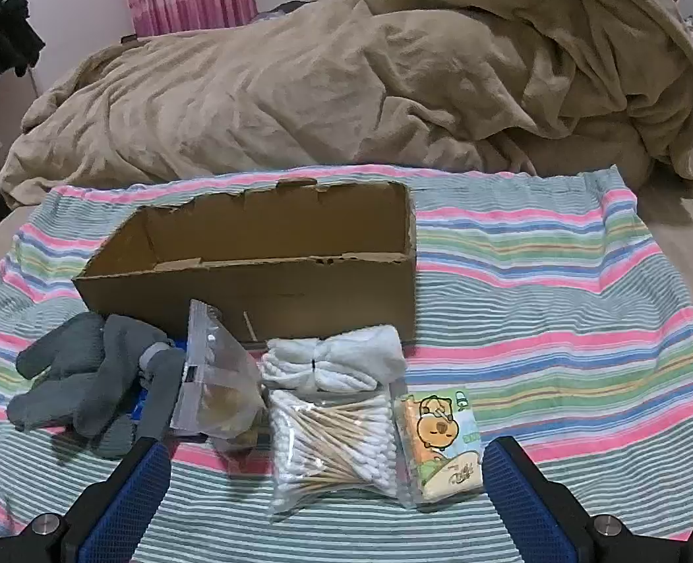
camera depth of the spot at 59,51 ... 65.7in
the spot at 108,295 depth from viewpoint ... 10.4in
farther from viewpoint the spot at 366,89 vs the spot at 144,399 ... The spot at 366,89
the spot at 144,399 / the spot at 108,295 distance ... 3.3in
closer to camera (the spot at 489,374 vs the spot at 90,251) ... The spot at 489,374
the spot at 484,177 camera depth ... 17.6in
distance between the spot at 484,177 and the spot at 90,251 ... 19.3in
